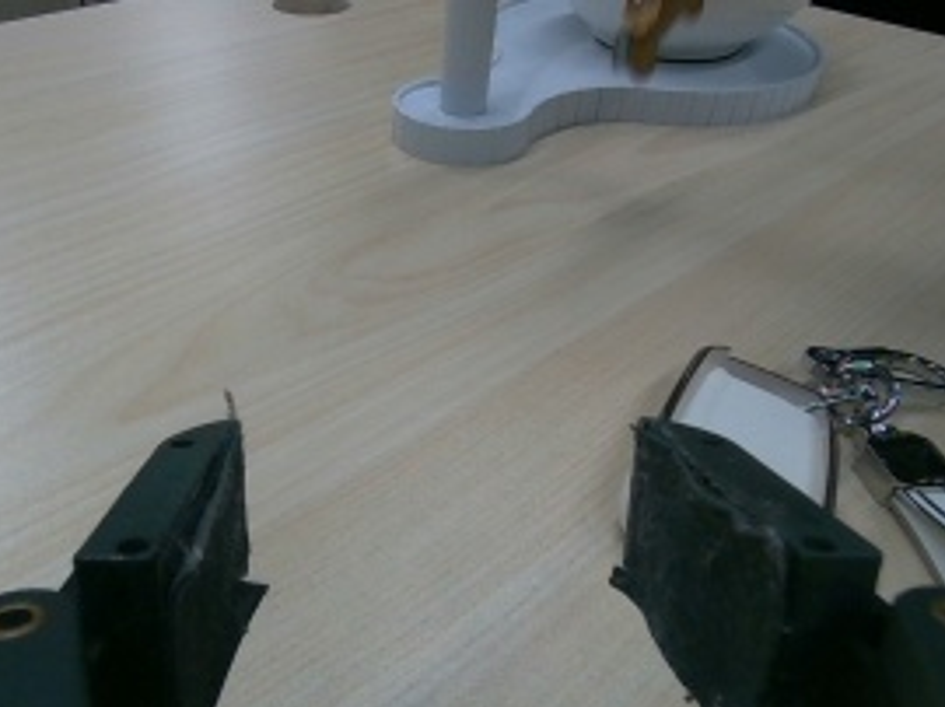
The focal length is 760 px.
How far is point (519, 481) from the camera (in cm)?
17.9
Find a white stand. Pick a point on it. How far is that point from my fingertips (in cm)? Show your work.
Where the fingertips would meet: at (447, 463), depth ≈ 11.2 cm
White stand: at (544, 85), depth ≈ 32.6 cm
Forward = object depth - fingertip depth = 32.6 - 11.2 = 21.4 cm
Right of the fingertips ≈ 6.3 cm
Down from the fingertips ≈ -15.0 cm
Distance = sqrt(forward^2 + right^2 + down^2) = sqrt(21.4^2 + 6.3^2 + (-15.0)^2) = 26.9 cm
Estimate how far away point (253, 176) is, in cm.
29.3
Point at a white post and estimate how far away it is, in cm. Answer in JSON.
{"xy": [463, 96], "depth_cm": 30.1}
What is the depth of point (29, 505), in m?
0.17
